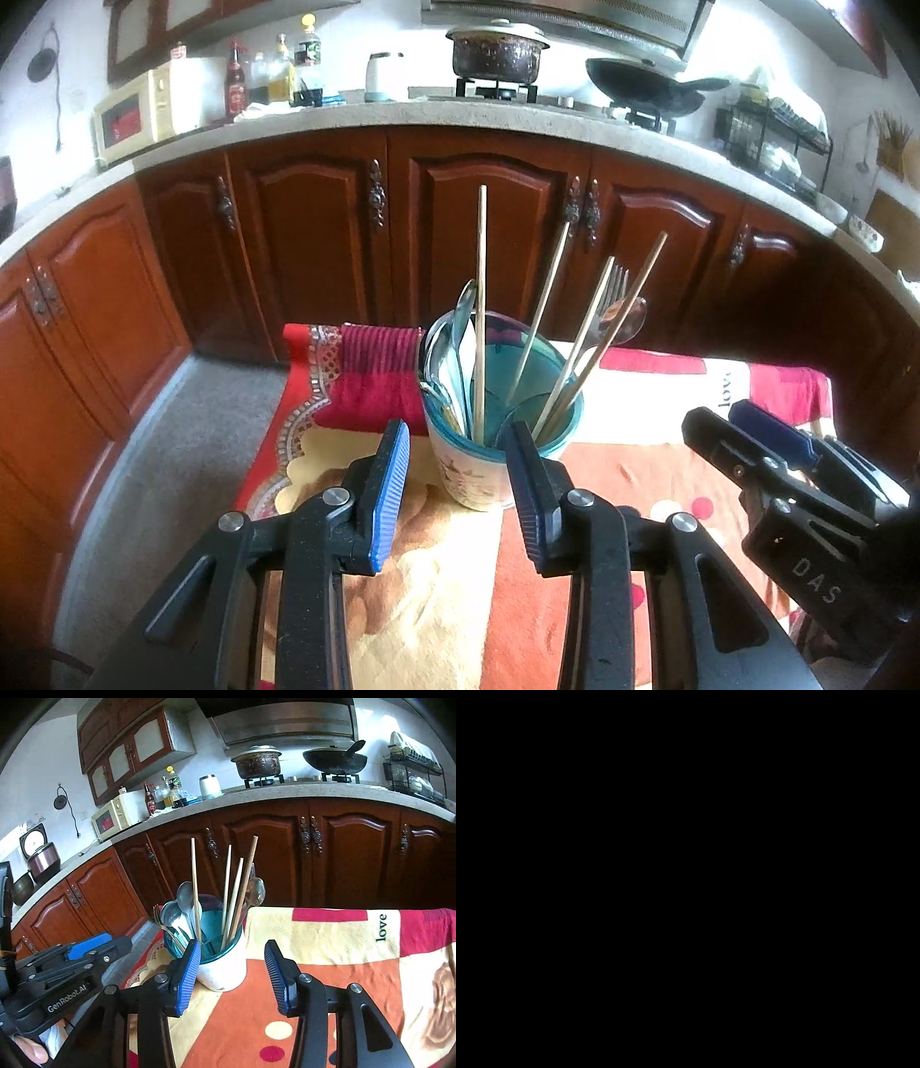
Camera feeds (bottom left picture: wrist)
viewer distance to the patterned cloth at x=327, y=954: 28cm
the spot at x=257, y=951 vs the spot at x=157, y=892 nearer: the spot at x=257, y=951
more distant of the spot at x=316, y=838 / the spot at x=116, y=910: the spot at x=116, y=910
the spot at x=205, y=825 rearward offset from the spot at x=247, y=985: 42cm
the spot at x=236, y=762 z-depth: 66cm
